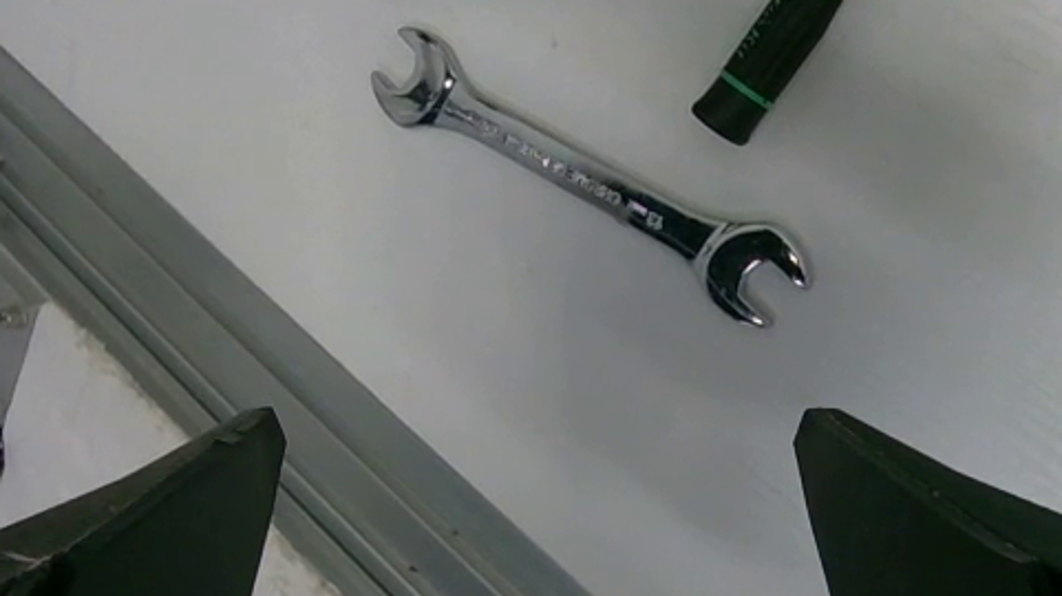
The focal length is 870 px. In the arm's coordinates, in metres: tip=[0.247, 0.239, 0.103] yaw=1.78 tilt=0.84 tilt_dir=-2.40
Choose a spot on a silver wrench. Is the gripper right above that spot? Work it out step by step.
Silver wrench: at (725, 252)
Going straight down, the gripper lands at: (736, 323)
Offset right in the image ≈ -0.004 m
Offset up in the image ≈ 0.020 m
Image right, in the arm's axes = (cos(yaw), sin(yaw)) = (cos(1.78), sin(1.78)) = (-0.208, 0.978)
Image up, in the arm's axes = (-sin(yaw), cos(yaw)) = (-0.978, -0.208)
Move = offset right × image right + offset up × image up = -0.004 × (-0.208, 0.978) + 0.020 × (-0.978, -0.208) = (-0.019, -0.008) m
New position = tip + move = (0.247, 0.239) + (-0.019, -0.008) = (0.228, 0.231) m
Length of the move = √((-0.019)² + (-0.008)²) = 0.021 m
Lined up (within 0.02 m)? 0.021 ≥ 0.02, so no
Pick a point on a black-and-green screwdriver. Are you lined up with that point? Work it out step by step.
Black-and-green screwdriver: at (789, 27)
Going straight down, the gripper lands at: (736, 323)
Offset right in the image ≈ 0.016 m
Offset up in the image ≈ 0.078 m
Image right, in the arm's axes = (cos(yaw), sin(yaw)) = (cos(1.78), sin(1.78)) = (-0.208, 0.978)
Image up, in the arm's axes = (-sin(yaw), cos(yaw)) = (-0.978, -0.208)
Move = offset right × image right + offset up × image up = 0.016 × (-0.208, 0.978) + 0.078 × (-0.978, -0.208) = (-0.080, -0.001) m
New position = tip + move = (0.247, 0.239) + (-0.080, -0.001) = (0.167, 0.238) m
Length of the move = √((-0.080)² + (-0.001)²) = 0.080 m
Lined up (within 0.02 m)? 0.080 ≥ 0.02, so no
